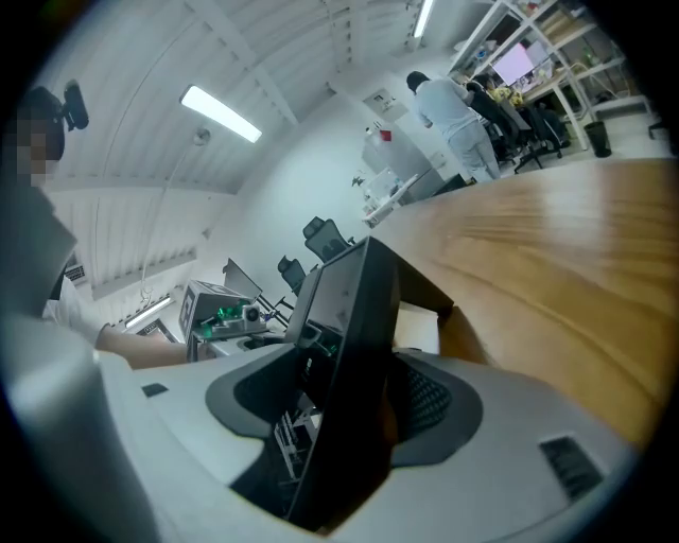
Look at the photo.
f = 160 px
Query: Depth to point x=420, y=191, please. Tell me briefly.
Result: Close to 1.69 m.
Query: Work out how far point x=353, y=121 is from the camera's viewpoint. Tell me briefly.
Result: I'd estimate 1.89 m.
Query: How far is point x=265, y=187 from me, looking through this camera? Tell me briefly.
Result: I'd estimate 2.28 m.
Query: please estimate depth for point x=207, y=211
Tell me briefly.
Result: Approximately 2.25 m.
Query: How far is point x=204, y=252 from me, looking through this camera? Tell me briefly.
Result: The depth is 2.70 m.
